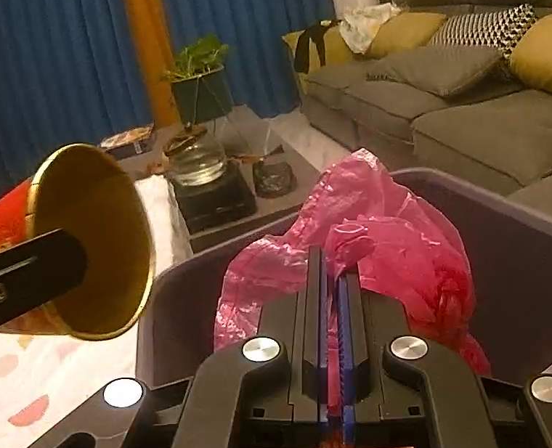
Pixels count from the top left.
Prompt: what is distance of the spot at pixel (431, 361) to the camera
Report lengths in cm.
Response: 7.9 cm

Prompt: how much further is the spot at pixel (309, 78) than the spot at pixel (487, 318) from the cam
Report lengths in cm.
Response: 215.2 cm

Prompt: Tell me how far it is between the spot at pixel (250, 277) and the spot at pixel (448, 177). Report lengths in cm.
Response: 21.0 cm

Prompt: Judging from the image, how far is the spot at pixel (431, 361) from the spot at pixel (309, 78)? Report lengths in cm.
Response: 251.3 cm

